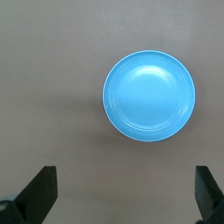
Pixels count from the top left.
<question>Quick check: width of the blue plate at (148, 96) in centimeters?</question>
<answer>roughly 19.8cm</answer>
